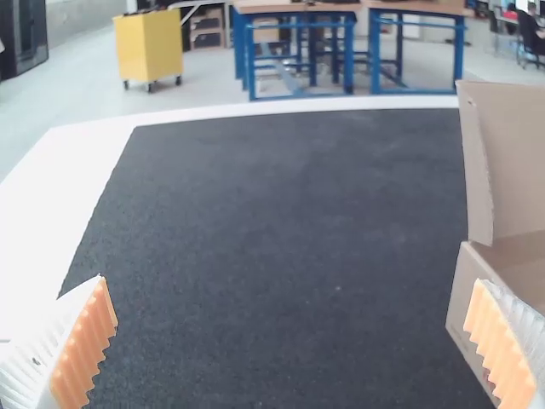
(1) Can you tell how far the spot at pixel (x=419, y=300) is from the camera?
Solution: The spot at pixel (x=419, y=300) sits about 428 mm away.
(2) How far off is the spot at pixel (x=388, y=393) from the spot at pixel (x=151, y=31)?
Solution: Straight line: 3730 mm.
(3) Where along the depth axis is the spot at pixel (x=235, y=95), counting from the camera?
Solution: It's 3461 mm away.
